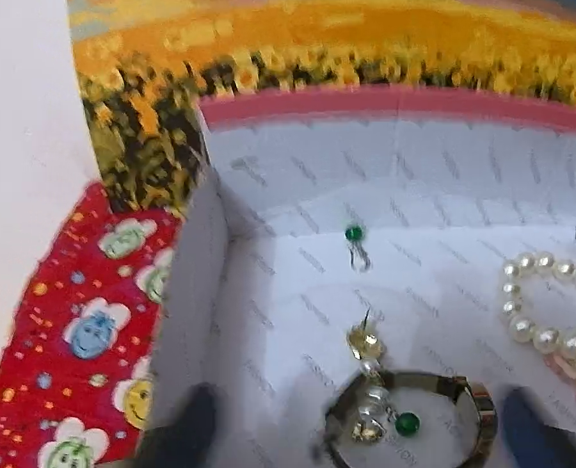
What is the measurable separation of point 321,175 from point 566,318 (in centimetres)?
15.3

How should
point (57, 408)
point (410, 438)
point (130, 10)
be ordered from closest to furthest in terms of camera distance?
point (410, 438)
point (57, 408)
point (130, 10)

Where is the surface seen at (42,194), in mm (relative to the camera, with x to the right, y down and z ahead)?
(-251, -47, 345)

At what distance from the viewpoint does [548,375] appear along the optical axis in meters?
0.146

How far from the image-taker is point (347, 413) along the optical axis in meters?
0.144

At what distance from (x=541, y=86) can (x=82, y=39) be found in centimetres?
30.1

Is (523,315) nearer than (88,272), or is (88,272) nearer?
(523,315)

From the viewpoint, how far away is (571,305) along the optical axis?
0.567ft

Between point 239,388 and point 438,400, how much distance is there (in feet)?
0.286

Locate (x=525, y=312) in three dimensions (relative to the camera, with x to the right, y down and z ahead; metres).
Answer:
(0.121, 0.038, 0.174)

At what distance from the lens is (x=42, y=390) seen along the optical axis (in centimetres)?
17.1

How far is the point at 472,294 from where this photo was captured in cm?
18.8

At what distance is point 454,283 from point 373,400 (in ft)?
0.280

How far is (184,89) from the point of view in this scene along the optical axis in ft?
0.766

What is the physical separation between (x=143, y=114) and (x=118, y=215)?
0.080 meters

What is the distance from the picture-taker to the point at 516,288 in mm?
178

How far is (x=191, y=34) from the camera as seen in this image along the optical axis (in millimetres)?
213

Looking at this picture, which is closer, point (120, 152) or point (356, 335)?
point (356, 335)

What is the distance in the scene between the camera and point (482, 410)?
0.410ft

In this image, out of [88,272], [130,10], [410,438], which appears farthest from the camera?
[88,272]

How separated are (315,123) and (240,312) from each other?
0.329ft

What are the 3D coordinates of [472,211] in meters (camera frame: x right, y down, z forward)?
(0.111, -0.016, 0.221)
